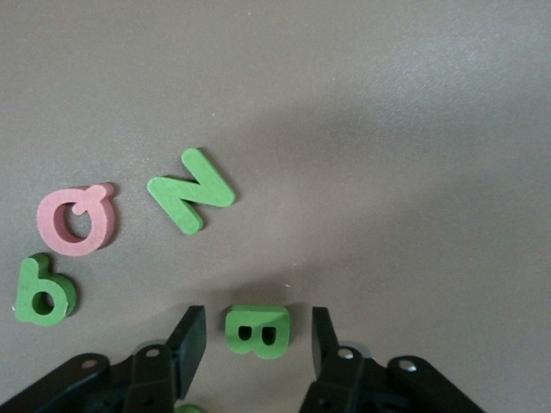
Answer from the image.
Any idea how far the point at (441, 225) is from the point at (201, 251) in centimeters? 12.0
Camera distance of the point at (466, 100) in centimeters? 15.7
Tell me the distance from the camera to the point at (441, 225). [centimeters] 16.5
Give an estimate of the distance between the point at (466, 100) and the point at (526, 275). [centimeters] 9.5
I need the actual distance from the point at (169, 27) to the point at (100, 390), not the on-screen one. [centimeters] 14.6
Between the point at (282, 369) and the point at (169, 27), which is at greater depth? point at (282, 369)
How far off is the point at (100, 390) from whoever took this picture in centimeters? 10.3
What depth would a depth sensor at the camera report for the point at (526, 275) in centimeters? 17.0
